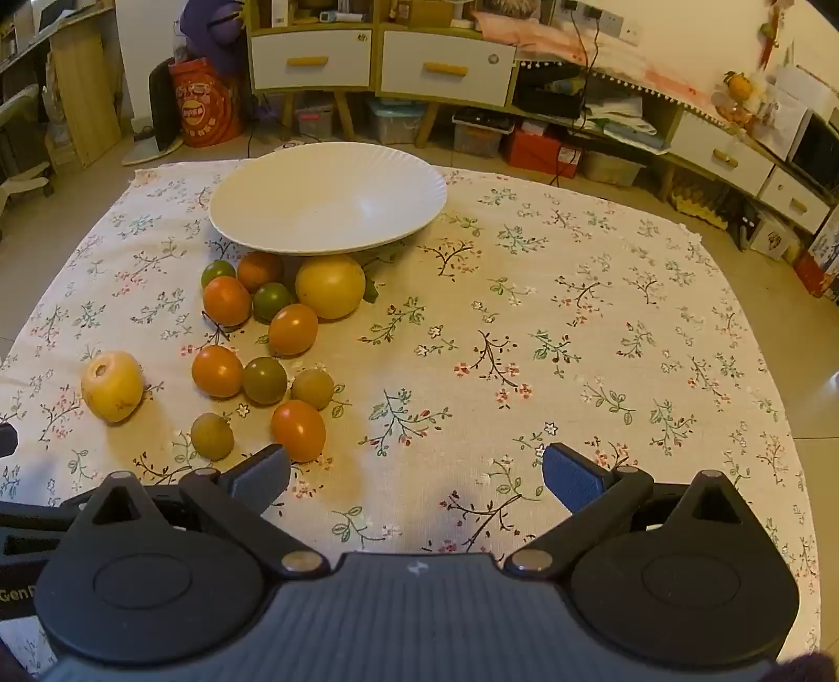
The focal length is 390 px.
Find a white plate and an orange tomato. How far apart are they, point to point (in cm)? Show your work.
White plate: at (324, 197), depth: about 35.6 cm
Orange tomato: at (298, 429), depth: about 20.4 cm
Difference across the image: about 19.9 cm
Depth difference = 35.6 - 20.4 = 15.2 cm
Total distance = sqrt(difference across the image^2 + depth difference^2) = sqrt(19.9^2 + 15.2^2) = 25.0 cm
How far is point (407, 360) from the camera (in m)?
0.258
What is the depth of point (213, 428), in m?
0.201
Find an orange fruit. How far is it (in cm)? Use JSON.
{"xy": [225, 297], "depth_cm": 24.7}
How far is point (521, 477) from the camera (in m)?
0.215
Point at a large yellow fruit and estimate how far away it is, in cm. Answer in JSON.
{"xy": [111, 377], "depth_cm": 19.4}
